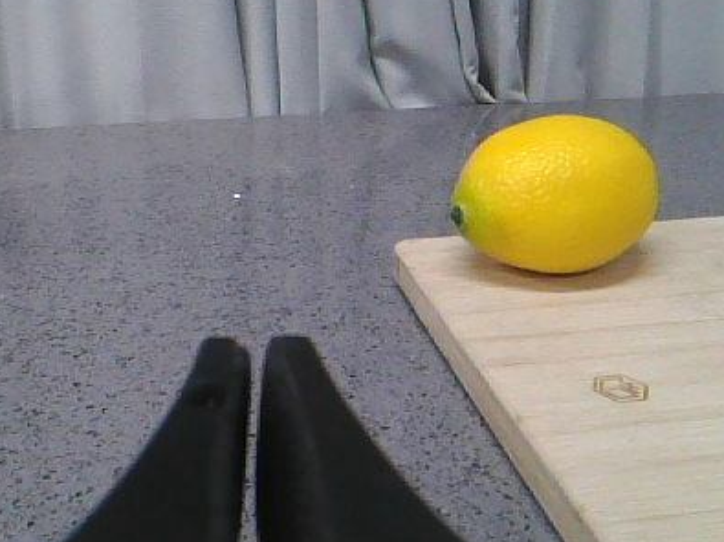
**Question:** I'm about to grab the lemon. How wide is it, in millimeters?
**Answer:** Maybe 81 mm.

